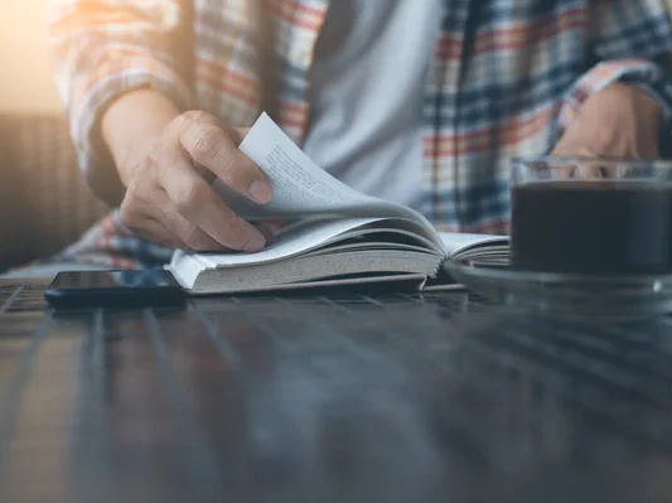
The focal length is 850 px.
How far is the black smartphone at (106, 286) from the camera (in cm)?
57.5
